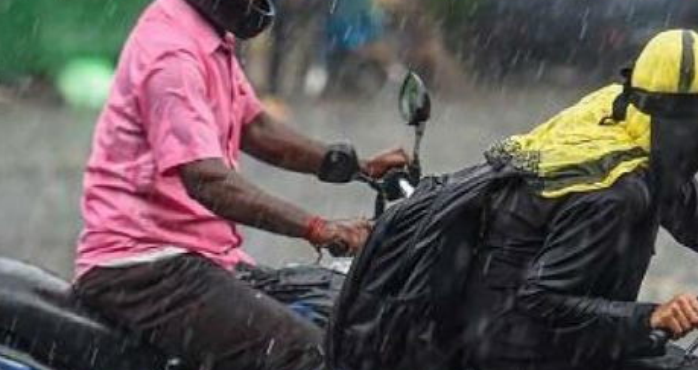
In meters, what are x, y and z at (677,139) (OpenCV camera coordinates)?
(0.59, -0.08, 8.76)

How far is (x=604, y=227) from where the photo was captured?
8.61 m

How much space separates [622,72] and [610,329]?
63 centimetres

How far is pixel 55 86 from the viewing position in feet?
129

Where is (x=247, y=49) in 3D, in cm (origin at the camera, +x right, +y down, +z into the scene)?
(-85, -113, 4080)

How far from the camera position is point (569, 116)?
8.99 m

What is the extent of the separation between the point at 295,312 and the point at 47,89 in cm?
2943

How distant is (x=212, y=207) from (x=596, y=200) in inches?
67.8

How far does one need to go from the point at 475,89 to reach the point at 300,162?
31.3 m

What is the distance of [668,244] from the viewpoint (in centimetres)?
2388

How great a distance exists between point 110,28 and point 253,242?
56.2ft

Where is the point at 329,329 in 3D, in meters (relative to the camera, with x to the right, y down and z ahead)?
(-0.04, 0.28, 9.29)

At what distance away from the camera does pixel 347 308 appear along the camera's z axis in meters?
9.20

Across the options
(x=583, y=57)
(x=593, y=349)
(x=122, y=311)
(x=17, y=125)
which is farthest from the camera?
(x=583, y=57)

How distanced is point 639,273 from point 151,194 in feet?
6.05

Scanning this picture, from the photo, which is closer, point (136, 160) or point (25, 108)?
point (136, 160)

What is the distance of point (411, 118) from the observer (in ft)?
32.7

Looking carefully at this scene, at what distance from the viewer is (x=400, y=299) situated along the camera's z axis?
29.5 feet

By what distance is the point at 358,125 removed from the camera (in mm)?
35179

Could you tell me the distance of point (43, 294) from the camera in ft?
34.6

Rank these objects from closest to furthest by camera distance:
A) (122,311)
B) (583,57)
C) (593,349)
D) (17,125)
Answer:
(593,349), (122,311), (17,125), (583,57)

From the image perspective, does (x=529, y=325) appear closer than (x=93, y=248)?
Yes
